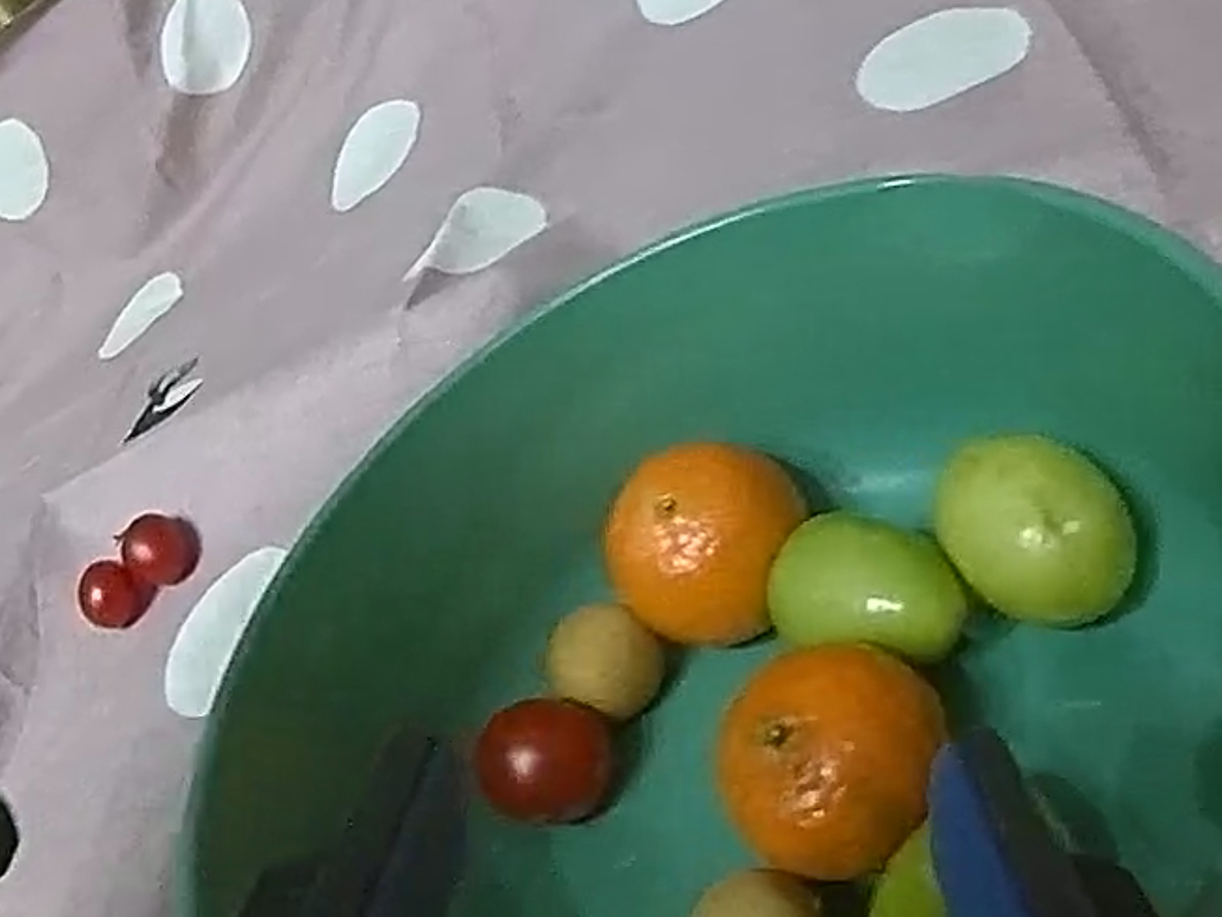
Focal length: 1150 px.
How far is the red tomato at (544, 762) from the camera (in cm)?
25.6
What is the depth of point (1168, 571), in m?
0.207
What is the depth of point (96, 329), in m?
0.674
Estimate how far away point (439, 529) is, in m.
0.257
